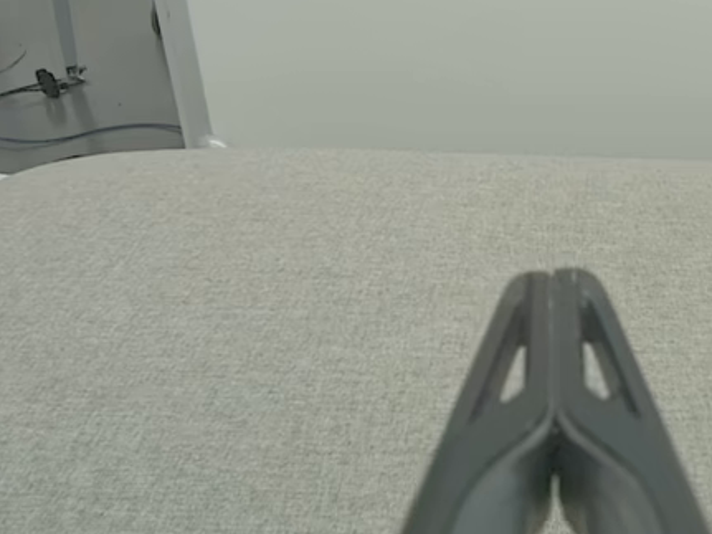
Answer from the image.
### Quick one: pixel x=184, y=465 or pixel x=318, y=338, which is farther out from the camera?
Pixel x=318, y=338.

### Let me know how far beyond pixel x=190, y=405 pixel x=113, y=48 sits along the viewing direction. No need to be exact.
156 cm.

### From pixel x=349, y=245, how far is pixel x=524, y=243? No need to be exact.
8 cm.

